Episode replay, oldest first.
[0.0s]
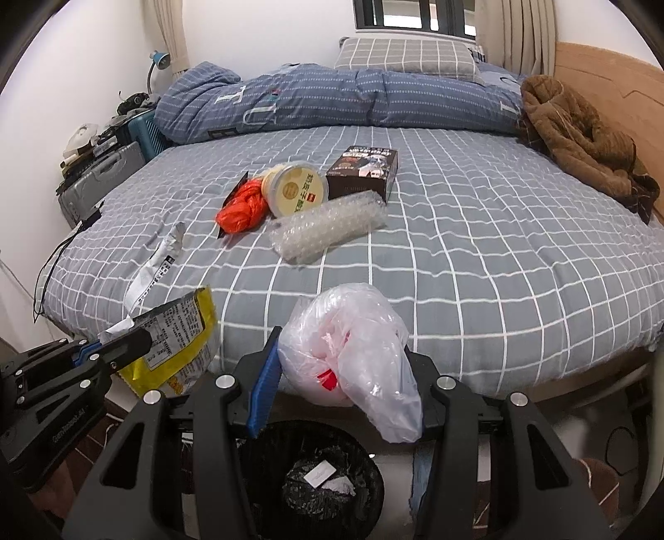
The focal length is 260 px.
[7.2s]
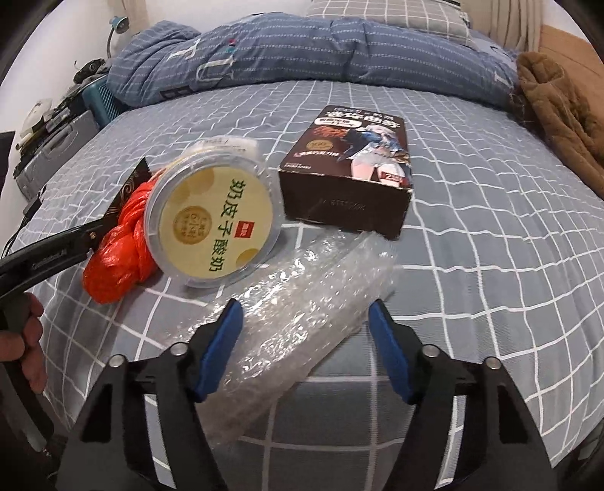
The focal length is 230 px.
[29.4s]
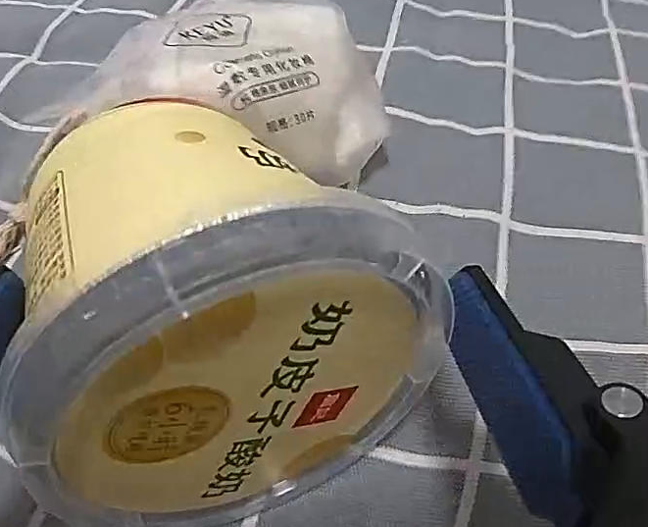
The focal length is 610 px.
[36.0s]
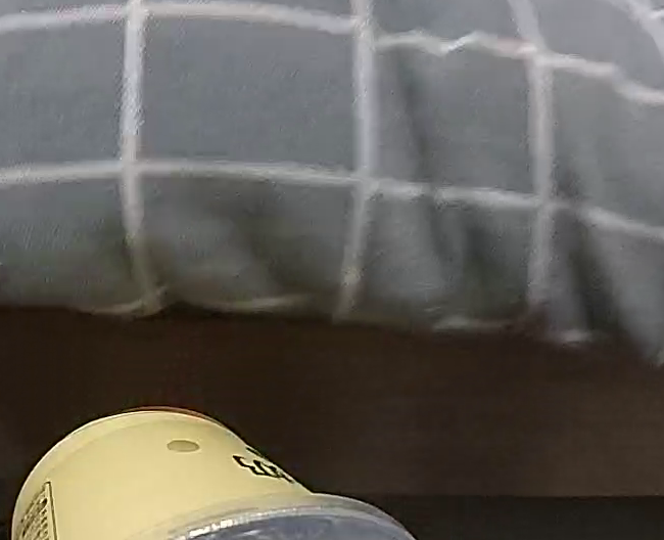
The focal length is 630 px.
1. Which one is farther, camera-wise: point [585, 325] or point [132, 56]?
point [585, 325]
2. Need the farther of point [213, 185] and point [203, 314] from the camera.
point [203, 314]
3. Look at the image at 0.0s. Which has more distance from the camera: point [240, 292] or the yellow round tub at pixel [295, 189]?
yellow round tub at pixel [295, 189]
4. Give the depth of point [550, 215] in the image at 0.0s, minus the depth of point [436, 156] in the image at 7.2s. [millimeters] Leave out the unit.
80
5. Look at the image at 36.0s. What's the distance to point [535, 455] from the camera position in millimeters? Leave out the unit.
284
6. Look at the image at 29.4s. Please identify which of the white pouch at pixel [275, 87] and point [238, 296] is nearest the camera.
point [238, 296]
